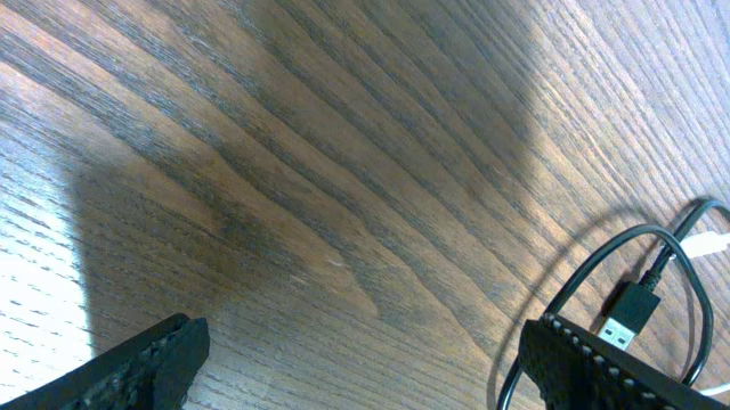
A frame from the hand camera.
How far off is pixel (x=122, y=230) from whoever took this picture (m)? A rough figure will do.
The distance between the lens and pixel (x=122, y=230) is 0.10 meters.
How far is pixel (x=126, y=97) away from pixel (x=30, y=360) (m)? A rough figure will do.
The vector from pixel (x=126, y=97) to pixel (x=30, y=360) has a length of 0.07 meters.
What's the depth to pixel (x=703, y=179) (m)? A rough figure will do.
From the viewpoint of this photo, pixel (x=703, y=179) is 0.19 meters away.
Straight-line distance, pixel (x=205, y=145) to pixel (x=122, y=230) (m)? A rough figure will do.
Straight-line distance, pixel (x=205, y=145) to pixel (x=122, y=230): 0.03 meters.
Estimate depth: pixel (x=30, y=360). (Unit: m) A rough figure will do.
The estimated depth of pixel (x=30, y=360) from the camera is 0.09 meters.
Tell me if pixel (x=209, y=215) is farther away than pixel (x=591, y=253).
no
Estimate the real-world distance between pixel (x=209, y=215) and pixel (x=591, y=253). (Unit: m) A rough figure will do.
The segment joining pixel (x=209, y=215) and pixel (x=591, y=253) has a length of 0.16 meters.
For this image, determine the depth of pixel (x=126, y=97). (Unit: m) A rough figure will do.
From the lens, pixel (x=126, y=97) is about 0.09 meters away.
